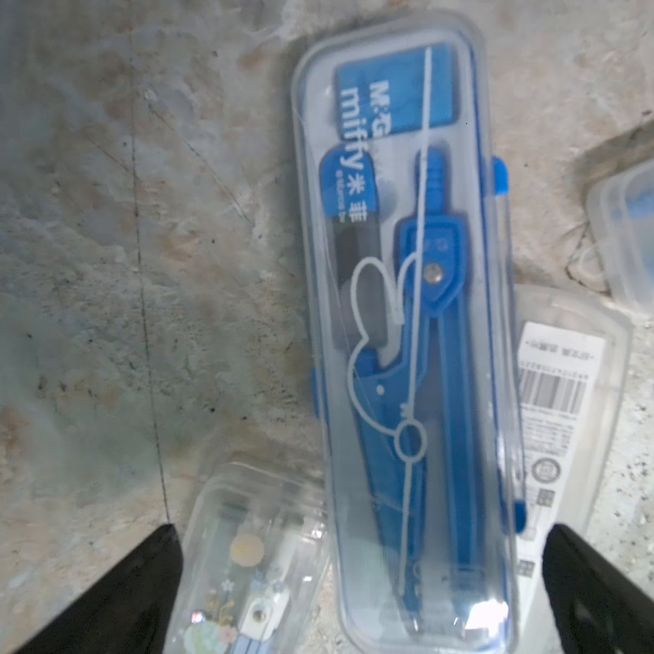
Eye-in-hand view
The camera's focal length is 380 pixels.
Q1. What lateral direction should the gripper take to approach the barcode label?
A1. Right

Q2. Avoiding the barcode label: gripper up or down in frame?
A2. Down

